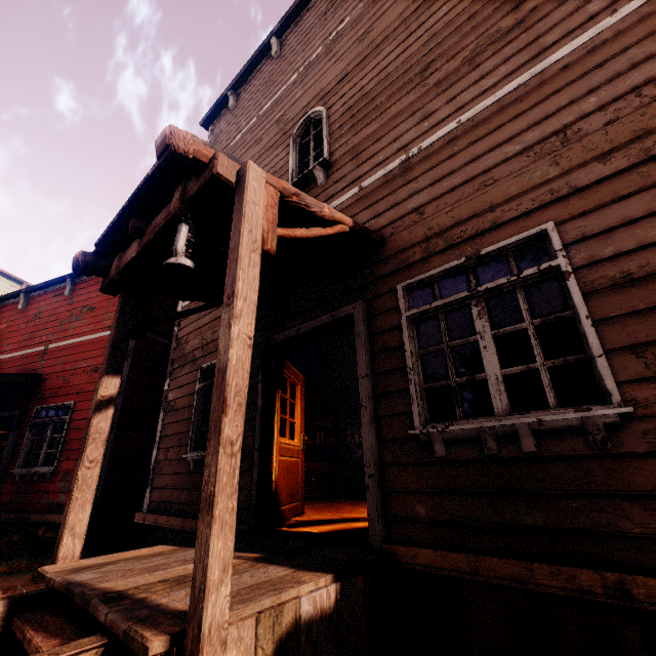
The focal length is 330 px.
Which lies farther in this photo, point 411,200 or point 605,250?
point 411,200

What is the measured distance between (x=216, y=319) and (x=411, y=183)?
402cm

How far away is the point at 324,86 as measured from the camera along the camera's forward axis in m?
5.77

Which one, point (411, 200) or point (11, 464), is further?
point (11, 464)

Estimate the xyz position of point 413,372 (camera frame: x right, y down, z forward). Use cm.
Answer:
(79, 41, 303)

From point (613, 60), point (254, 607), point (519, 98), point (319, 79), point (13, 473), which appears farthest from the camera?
point (13, 473)

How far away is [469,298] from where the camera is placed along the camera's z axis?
2.92 meters

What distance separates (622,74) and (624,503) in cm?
318

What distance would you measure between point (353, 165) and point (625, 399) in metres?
4.01

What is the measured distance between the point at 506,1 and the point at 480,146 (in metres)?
1.84

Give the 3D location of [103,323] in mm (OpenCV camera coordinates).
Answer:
(-5830, -120, 8500)

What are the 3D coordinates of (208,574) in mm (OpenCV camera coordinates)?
(-504, 1041, 1386)

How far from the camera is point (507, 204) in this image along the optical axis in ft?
9.62

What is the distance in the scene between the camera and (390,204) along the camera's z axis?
3885mm

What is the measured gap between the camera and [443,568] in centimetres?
236

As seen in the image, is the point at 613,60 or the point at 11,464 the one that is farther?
the point at 11,464

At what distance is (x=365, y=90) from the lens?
491 cm

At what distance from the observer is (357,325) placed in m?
3.54

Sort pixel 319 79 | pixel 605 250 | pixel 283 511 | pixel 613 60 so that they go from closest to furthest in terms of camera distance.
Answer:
pixel 605 250 < pixel 613 60 < pixel 283 511 < pixel 319 79

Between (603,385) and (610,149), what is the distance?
181 cm

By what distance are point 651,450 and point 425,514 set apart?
5.01 ft

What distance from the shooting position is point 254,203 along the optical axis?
2266 millimetres

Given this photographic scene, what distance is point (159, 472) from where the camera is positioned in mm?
5754
